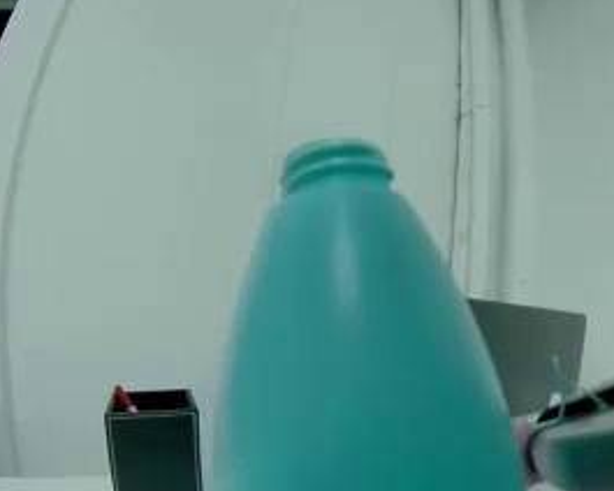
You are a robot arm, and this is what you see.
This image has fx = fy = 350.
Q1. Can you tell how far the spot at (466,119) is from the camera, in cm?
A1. About 90.5 cm from the camera.

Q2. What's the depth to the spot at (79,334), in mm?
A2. Roughly 543 mm.

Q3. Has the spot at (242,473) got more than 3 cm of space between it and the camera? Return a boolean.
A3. True

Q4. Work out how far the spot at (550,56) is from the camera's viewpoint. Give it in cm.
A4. It's roughly 93.7 cm from the lens.

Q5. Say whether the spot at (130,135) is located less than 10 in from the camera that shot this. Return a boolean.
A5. False

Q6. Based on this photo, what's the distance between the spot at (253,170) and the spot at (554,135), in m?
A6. Somewhere around 0.862 m.

